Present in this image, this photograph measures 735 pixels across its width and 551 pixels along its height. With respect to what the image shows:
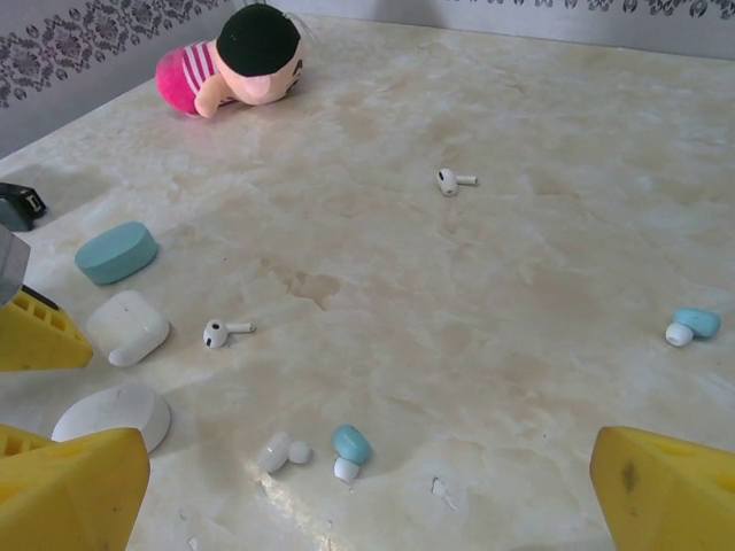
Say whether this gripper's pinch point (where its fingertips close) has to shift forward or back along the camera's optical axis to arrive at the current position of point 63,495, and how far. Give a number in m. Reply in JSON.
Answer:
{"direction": "back", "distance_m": 0.024}

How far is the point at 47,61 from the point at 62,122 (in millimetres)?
80

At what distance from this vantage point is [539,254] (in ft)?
1.01

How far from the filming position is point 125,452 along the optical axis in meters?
0.09

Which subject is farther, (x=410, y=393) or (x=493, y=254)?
(x=493, y=254)

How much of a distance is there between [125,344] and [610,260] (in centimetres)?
32.1

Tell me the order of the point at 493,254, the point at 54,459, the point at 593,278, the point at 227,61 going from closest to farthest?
1. the point at 54,459
2. the point at 593,278
3. the point at 493,254
4. the point at 227,61

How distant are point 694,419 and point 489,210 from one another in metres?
0.19

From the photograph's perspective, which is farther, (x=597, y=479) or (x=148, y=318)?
(x=148, y=318)

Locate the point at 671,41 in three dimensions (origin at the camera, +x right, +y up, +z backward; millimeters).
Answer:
(305, 240, -449)

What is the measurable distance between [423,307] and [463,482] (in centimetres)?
11.1

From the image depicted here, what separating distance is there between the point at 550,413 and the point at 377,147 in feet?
0.96

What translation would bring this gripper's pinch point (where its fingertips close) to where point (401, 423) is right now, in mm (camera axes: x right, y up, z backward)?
(18, -42, -151)

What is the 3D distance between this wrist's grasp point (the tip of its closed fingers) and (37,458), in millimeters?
60

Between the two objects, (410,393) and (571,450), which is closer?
(571,450)

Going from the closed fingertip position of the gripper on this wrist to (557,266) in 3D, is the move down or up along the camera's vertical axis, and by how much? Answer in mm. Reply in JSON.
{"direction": "up", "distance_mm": 44}

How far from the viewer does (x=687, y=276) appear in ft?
0.90

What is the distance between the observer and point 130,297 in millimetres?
319

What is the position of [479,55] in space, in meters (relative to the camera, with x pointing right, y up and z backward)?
(0.131, 0.263, -0.524)

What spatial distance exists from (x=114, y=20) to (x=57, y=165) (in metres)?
0.27

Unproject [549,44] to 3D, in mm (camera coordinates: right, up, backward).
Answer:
(208, 271, -513)

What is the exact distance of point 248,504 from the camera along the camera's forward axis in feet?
0.75

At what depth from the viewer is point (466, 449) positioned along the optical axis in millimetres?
229

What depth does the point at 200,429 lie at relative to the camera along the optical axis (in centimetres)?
26.2

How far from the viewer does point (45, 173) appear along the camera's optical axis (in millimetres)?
520

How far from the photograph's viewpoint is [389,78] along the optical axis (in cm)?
52.5

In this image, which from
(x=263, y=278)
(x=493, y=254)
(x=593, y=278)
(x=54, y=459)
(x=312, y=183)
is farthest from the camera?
(x=312, y=183)
